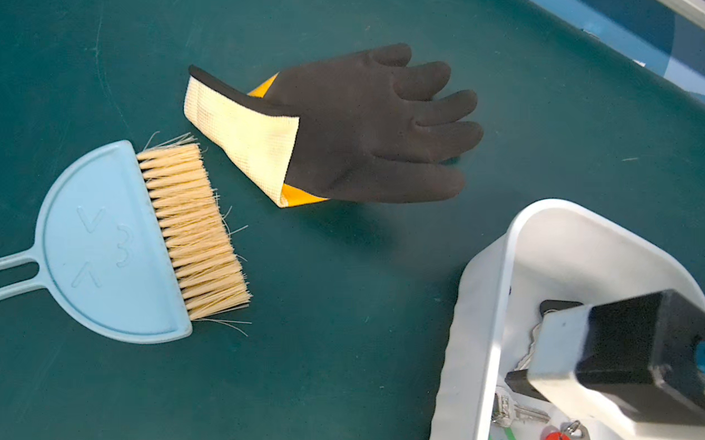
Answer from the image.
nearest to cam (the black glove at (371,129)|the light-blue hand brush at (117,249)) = light-blue hand brush
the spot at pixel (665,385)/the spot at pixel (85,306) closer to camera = spot at pixel (665,385)
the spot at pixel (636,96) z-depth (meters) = 0.430
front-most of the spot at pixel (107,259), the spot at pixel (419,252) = spot at pixel (107,259)
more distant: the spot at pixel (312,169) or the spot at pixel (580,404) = spot at pixel (312,169)
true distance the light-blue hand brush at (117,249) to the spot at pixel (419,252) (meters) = 0.196
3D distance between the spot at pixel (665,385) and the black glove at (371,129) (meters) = 0.209
